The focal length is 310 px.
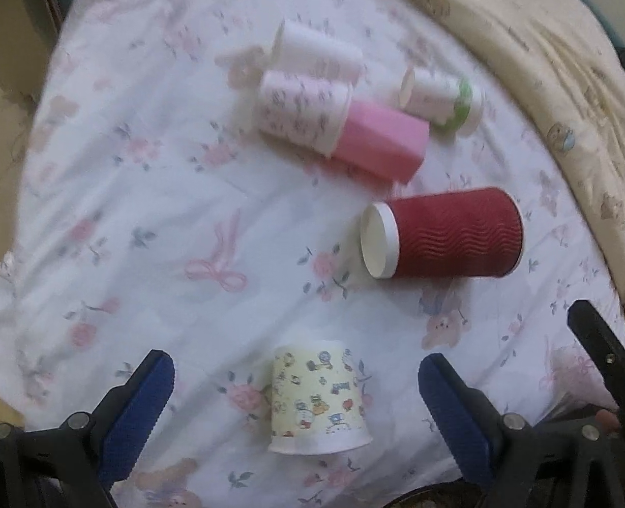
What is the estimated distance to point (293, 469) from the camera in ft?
0.661

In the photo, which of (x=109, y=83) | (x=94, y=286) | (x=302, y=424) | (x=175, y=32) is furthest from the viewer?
(x=175, y=32)

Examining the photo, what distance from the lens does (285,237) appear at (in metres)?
0.255

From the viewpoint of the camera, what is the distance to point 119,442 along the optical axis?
0.062m

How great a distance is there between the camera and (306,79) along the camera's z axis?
231mm

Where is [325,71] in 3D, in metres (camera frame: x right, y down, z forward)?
(0.014, -0.168, 0.254)

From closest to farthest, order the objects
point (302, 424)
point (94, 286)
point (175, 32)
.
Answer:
point (302, 424) < point (94, 286) < point (175, 32)

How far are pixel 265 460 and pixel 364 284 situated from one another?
16.8 centimetres

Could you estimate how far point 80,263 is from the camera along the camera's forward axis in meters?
0.189

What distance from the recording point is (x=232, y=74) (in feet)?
0.904

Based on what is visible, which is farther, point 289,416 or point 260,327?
point 260,327

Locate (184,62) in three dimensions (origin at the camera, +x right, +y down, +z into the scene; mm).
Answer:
(-129, -200, 261)

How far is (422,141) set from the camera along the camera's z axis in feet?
0.799

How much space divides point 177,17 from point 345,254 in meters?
0.334

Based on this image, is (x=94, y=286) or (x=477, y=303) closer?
(x=94, y=286)

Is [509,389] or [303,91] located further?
[509,389]

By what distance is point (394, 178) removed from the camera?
0.887ft

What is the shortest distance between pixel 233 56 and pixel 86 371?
327mm

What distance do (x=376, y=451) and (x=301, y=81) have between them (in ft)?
1.014

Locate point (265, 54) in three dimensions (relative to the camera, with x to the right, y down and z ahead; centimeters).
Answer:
(-4.8, -22.0, 29.1)

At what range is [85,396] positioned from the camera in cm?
16.4

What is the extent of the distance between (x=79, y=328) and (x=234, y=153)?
0.191m

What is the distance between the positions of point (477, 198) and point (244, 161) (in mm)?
201
